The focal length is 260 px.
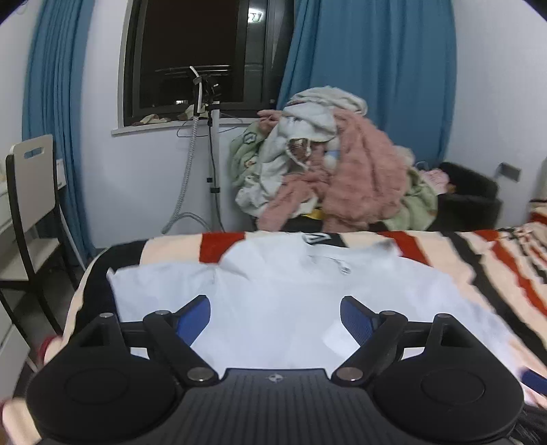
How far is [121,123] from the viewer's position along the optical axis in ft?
4.24

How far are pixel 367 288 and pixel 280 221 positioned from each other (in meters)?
0.73

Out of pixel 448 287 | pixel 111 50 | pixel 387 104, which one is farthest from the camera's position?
pixel 387 104

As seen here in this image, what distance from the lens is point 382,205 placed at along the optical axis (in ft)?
3.72

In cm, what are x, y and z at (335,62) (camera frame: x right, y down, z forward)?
(38.0, -112.9, 130.0)

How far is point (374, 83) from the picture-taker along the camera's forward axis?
1.41 meters

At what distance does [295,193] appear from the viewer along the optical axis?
1131 millimetres

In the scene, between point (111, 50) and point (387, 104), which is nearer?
point (111, 50)

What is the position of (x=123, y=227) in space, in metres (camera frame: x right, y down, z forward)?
(-1.069, -0.088, 1.559)

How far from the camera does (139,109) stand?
4.388 ft

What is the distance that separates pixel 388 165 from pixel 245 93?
1037 millimetres

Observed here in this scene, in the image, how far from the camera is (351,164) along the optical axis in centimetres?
102.2

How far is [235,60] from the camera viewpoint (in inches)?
53.76

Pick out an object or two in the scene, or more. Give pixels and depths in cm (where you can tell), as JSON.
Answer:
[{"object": "garment steamer stand", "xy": [212, 144], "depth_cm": 115.0}, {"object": "white T-shirt", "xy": [273, 291], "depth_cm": 40.9}, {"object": "chair", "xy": [30, 205]}]

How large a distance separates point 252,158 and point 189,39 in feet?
3.25

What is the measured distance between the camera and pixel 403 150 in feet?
4.96

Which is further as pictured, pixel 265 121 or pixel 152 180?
pixel 152 180

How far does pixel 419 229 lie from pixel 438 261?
29.79 inches
